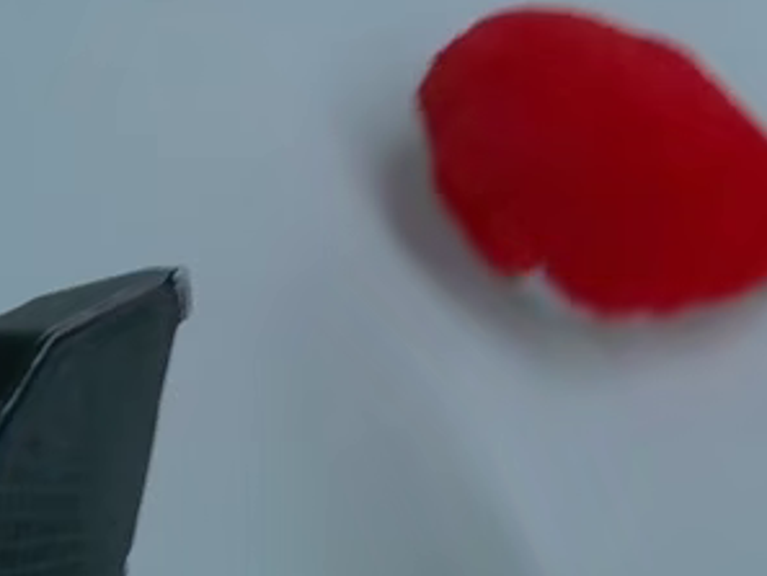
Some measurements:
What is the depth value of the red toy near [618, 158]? 17.8 cm
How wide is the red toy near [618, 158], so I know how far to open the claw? 6.9 cm
